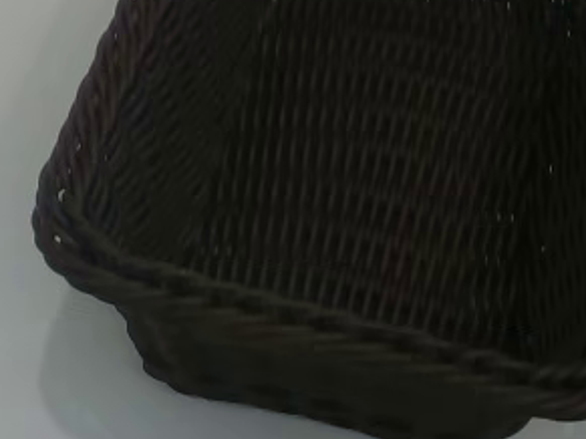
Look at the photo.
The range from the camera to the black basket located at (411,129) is 53.7 cm.
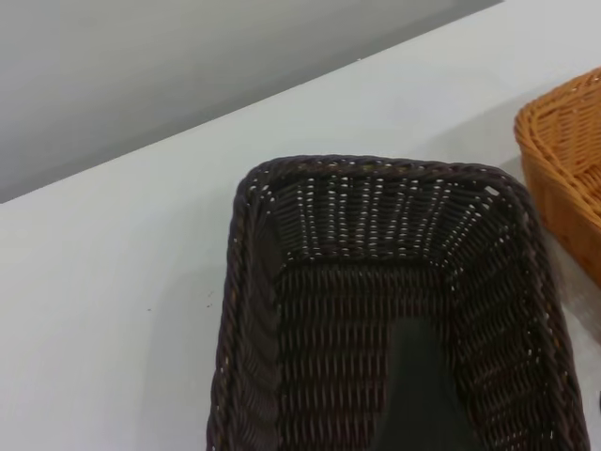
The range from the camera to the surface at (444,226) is 44.1 cm.
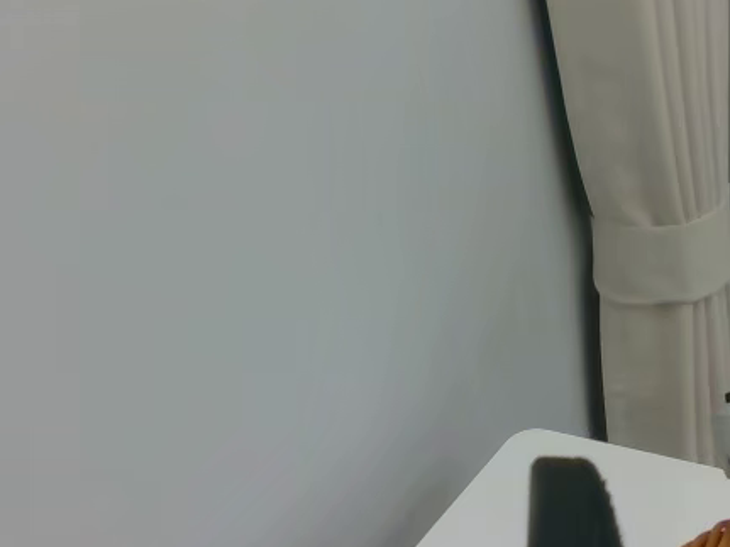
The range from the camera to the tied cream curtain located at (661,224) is 152.2 cm.
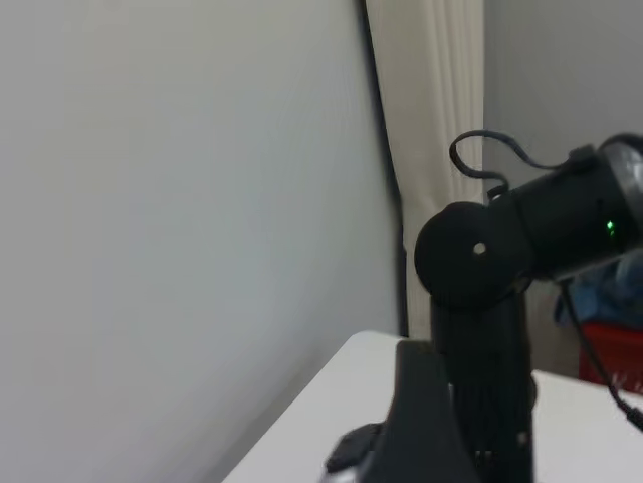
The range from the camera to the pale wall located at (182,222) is 83.7 cm.
